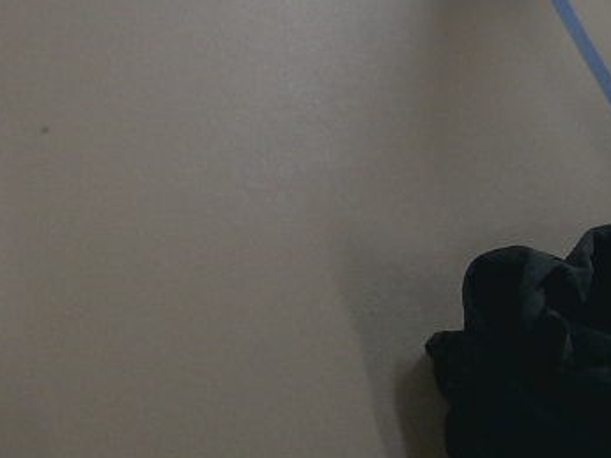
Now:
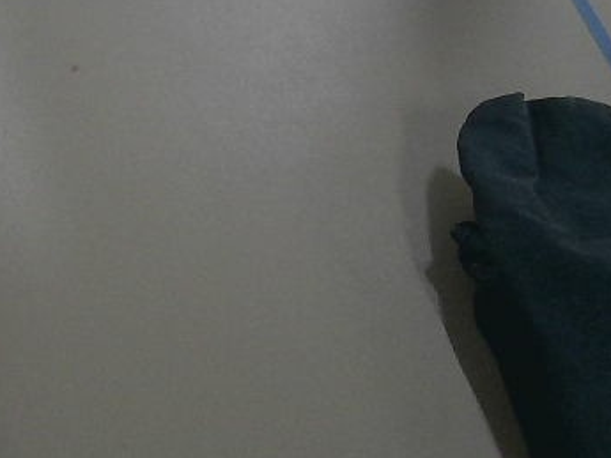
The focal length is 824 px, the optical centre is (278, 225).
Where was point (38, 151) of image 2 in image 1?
out of view
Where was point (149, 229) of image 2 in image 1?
[118, 308]
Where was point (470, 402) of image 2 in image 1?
out of view
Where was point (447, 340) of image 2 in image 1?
[444, 435]
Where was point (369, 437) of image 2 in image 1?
out of view
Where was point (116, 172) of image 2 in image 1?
[83, 244]
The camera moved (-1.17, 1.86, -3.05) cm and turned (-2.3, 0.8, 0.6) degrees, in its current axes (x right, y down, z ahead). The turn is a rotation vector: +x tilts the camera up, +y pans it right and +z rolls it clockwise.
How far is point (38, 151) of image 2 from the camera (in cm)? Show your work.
Match in image 1: out of view, so can't triangulate
Depth by eye ≈ 35.6 cm
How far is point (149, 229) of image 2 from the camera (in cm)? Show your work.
Match in image 1: (118, 308)
Lens distortion: small
Corrected for the turn = (118, 308) rotated by (2.3, -0.8, -0.6) degrees = (107, 277)
Shift in y = 277 − 229 = 48 px
Pixels from centre = 277 − 225 = 52 px
Depth = (focal length × move down − pixels from centre × move ahead) / shift = (824 × 1.86 − 52 × (-3.05)) / 48 = (1532.64 − (-158.6)) / 48 = 1691.24 / 48 = 35.2 cm
